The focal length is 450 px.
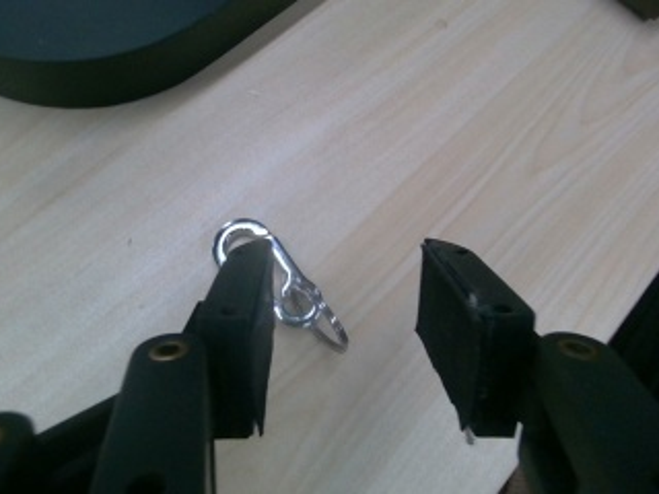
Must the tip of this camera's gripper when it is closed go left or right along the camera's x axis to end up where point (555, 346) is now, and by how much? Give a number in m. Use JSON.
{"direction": "right", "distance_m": 0.032}

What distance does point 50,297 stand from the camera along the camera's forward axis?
15.0 cm

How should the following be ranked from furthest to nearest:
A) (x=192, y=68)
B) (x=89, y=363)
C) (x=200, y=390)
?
(x=192, y=68) > (x=89, y=363) > (x=200, y=390)

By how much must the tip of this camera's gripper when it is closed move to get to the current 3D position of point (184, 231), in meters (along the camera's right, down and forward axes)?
(-0.058, -0.013, 0.051)

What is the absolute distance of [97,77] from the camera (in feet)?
0.49

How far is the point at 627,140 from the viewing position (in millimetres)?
222

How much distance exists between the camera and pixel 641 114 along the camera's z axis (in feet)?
0.75

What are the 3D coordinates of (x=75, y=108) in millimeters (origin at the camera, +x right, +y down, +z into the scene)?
(-97, -53, 165)

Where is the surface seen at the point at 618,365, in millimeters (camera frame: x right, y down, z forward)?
(42, 17, 67)

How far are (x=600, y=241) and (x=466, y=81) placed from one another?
3.69 inches

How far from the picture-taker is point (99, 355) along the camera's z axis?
14.9 centimetres

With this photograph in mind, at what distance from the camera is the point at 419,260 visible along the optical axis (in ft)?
0.60

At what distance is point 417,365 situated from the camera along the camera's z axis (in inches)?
6.82

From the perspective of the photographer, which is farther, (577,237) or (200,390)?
(577,237)

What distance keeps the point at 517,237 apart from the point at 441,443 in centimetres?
9.1

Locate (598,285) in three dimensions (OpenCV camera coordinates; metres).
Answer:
(0.116, 0.017, 0.199)

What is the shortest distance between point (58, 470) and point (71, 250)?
0.369 feet

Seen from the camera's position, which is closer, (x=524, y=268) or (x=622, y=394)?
(x=622, y=394)

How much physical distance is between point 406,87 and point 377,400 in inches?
5.27

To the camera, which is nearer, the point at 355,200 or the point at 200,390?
the point at 200,390

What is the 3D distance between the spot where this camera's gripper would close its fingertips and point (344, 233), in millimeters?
67

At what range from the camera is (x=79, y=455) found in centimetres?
6.3

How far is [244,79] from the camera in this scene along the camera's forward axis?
0.18m

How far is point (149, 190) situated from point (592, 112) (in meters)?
0.21

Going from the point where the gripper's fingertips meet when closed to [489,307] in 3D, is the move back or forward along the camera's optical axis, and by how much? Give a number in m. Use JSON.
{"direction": "back", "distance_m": 0.038}

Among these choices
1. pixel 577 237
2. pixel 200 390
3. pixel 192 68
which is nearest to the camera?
pixel 200 390

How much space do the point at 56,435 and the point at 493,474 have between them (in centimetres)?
15.7
